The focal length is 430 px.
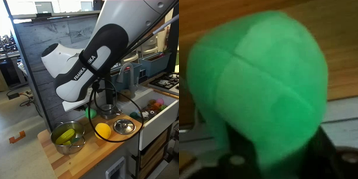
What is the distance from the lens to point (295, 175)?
0.512 ft

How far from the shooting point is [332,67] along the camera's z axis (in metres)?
0.23

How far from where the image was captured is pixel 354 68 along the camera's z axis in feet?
0.77

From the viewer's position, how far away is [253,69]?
138 millimetres

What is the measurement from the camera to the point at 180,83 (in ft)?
0.81

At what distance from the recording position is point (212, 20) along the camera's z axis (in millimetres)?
230

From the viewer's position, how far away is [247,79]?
5.48 inches

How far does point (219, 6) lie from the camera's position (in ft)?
0.74
